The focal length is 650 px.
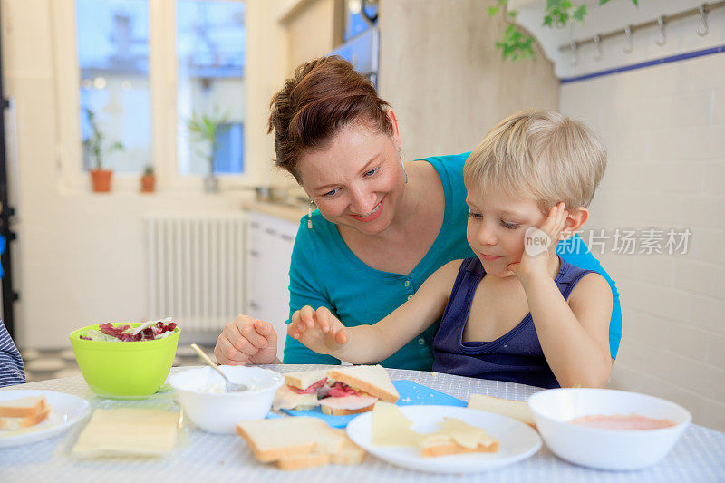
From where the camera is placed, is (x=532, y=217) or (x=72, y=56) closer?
(x=532, y=217)

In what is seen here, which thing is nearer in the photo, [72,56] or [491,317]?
[491,317]

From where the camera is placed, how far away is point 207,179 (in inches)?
173

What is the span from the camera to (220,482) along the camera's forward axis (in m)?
0.72

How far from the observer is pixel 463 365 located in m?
1.30

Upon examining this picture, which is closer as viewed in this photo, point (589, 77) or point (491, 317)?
point (491, 317)

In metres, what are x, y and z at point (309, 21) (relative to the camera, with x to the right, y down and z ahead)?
(-0.31, -1.30, 3.83)

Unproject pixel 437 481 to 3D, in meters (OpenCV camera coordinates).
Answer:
(0.08, 0.27, 0.72)

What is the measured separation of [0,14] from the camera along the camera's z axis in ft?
12.4

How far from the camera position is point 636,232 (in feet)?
7.48

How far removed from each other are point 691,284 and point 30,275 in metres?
3.70

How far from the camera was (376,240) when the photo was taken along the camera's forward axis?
1648 millimetres

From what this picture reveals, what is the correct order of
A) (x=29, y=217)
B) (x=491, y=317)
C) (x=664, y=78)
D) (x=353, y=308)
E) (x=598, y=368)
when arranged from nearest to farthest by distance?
1. (x=598, y=368)
2. (x=491, y=317)
3. (x=353, y=308)
4. (x=664, y=78)
5. (x=29, y=217)

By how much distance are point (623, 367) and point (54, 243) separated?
11.0ft

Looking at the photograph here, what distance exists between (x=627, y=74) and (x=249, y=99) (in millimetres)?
2843

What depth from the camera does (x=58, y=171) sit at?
4082 mm

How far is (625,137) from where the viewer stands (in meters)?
2.27

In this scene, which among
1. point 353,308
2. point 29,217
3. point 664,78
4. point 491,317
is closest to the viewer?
point 491,317

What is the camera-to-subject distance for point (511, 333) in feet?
4.15

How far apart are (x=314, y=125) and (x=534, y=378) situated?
0.67 metres

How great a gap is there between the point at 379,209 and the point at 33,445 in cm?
85

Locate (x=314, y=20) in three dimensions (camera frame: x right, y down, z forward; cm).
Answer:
(-28, -127, 372)

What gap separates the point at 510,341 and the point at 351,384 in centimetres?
40
